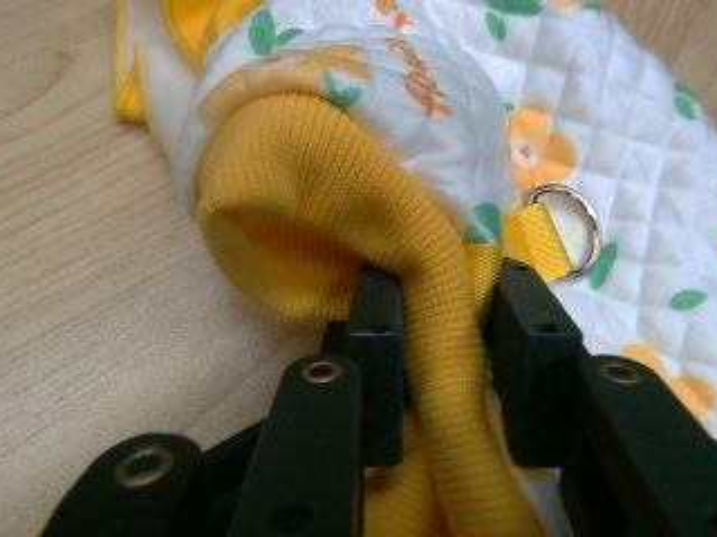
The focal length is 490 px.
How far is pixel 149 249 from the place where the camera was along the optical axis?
5.05 inches

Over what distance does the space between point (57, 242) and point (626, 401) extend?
0.13 metres

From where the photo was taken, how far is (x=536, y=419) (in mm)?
74

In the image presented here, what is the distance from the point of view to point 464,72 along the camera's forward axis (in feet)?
0.33

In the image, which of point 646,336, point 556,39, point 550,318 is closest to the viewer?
point 550,318

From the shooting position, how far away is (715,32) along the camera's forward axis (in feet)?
0.65

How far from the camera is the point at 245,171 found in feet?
0.26

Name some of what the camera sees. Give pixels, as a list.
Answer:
- metal D-ring (570, 224)

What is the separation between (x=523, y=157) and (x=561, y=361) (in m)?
0.07

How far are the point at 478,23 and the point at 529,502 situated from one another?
4.62 inches

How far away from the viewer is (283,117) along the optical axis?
0.08 m

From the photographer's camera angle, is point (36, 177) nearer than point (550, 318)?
No

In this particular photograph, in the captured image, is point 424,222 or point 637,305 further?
point 637,305

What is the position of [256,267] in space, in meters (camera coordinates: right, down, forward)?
(-0.019, 0.000, 0.091)

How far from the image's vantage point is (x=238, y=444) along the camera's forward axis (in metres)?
0.07

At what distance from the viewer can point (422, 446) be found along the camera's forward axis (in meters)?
0.08

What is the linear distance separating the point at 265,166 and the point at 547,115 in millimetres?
87

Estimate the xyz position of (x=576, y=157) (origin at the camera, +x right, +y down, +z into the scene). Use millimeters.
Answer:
(58, -29, 124)
